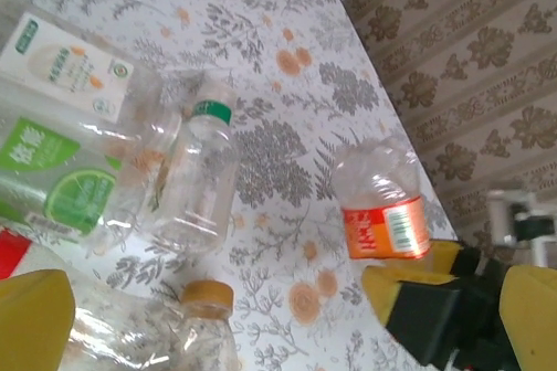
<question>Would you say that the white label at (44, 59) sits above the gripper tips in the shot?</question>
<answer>Yes.</answer>
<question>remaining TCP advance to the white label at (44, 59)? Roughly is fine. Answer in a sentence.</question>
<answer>The axial distance from the jaws to the white label at (44, 59) is 23 centimeters.</answer>
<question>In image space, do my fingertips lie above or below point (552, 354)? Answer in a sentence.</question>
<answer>The fingertips appear above point (552, 354) in the 2D image.</answer>
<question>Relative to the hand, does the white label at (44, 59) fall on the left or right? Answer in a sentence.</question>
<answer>Horizontally, the white label at (44, 59) is offset from the gripper to the left.</answer>
